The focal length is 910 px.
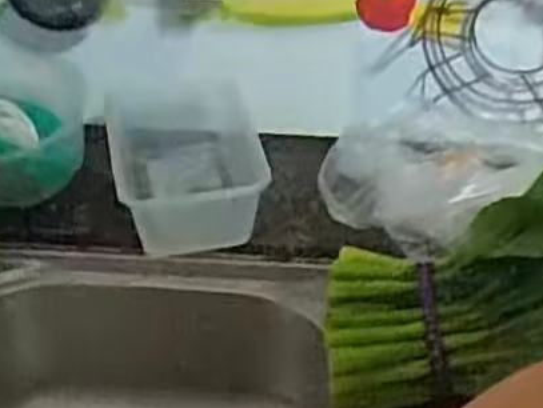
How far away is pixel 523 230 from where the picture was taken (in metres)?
0.557

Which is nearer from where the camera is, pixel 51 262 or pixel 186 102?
pixel 51 262

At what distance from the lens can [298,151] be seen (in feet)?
2.813

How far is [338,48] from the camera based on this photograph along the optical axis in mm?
885

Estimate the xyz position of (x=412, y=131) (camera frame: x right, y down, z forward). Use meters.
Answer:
(0.132, -0.068, 0.845)

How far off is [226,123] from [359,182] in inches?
8.15

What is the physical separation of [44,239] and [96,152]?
88mm

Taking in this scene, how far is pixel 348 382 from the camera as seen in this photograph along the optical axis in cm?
58.5

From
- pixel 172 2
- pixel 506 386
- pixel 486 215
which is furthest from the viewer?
pixel 172 2

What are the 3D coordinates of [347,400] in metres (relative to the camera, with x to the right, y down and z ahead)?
(0.049, 0.126, 0.587)

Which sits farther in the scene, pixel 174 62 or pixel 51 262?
pixel 174 62

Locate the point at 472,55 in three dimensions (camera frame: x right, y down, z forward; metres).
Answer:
(0.194, -0.143, 0.866)

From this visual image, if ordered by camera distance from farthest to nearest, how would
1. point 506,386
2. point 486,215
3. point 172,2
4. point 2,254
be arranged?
1. point 172,2
2. point 2,254
3. point 486,215
4. point 506,386

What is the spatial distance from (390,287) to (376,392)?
69 millimetres

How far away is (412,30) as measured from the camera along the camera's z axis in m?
0.840

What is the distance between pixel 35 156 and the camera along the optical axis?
75.2cm

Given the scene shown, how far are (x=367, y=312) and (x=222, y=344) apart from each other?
0.771 ft

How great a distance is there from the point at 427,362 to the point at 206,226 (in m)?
0.229

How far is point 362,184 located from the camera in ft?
2.474

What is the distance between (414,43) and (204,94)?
21.4 cm

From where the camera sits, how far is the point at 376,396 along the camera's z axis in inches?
23.02

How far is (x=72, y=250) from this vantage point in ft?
2.582
